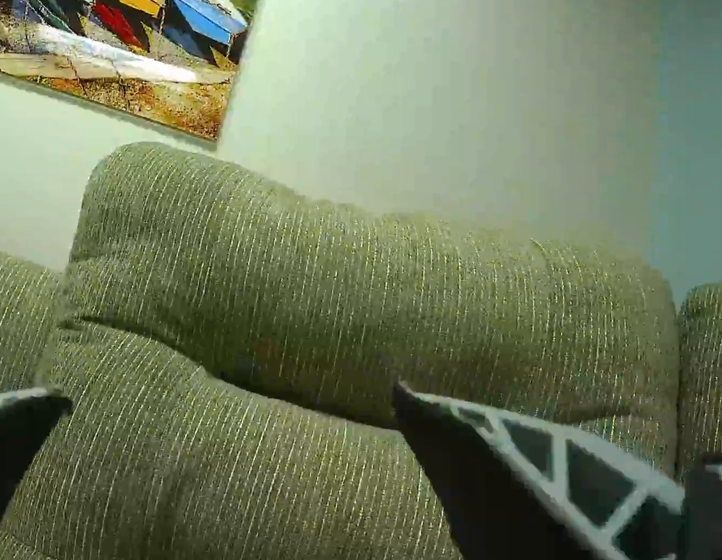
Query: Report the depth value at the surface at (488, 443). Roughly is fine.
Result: 9 cm from the camera.
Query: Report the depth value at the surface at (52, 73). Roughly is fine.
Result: 84 cm from the camera.
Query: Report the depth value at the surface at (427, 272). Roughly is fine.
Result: 58 cm from the camera.
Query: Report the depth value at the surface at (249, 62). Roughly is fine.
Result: 102 cm from the camera.
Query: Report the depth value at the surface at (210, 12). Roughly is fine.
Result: 98 cm from the camera.
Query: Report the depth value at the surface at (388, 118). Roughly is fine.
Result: 115 cm from the camera.
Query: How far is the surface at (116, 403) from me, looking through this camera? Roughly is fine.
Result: The surface at (116, 403) sits about 47 cm away.
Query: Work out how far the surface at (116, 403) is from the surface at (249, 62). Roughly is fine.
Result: Roughly 78 cm.
